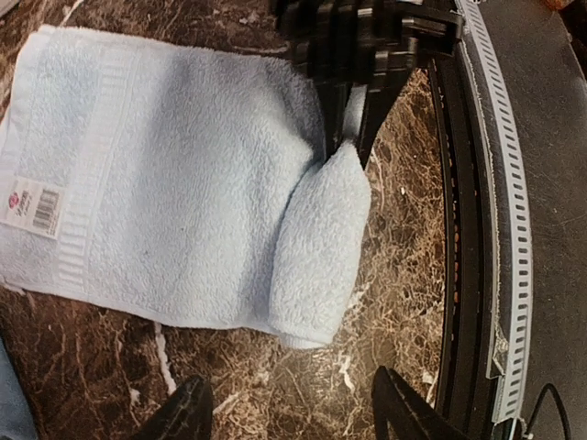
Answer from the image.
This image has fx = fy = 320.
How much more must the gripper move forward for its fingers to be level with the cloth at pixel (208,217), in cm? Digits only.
10.4
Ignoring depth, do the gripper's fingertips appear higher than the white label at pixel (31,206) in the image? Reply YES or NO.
NO
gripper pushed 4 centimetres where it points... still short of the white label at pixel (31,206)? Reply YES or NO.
YES
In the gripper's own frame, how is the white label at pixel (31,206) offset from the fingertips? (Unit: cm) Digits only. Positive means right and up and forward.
-16.1, 3.4, 7.9
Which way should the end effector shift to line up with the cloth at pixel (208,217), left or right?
left
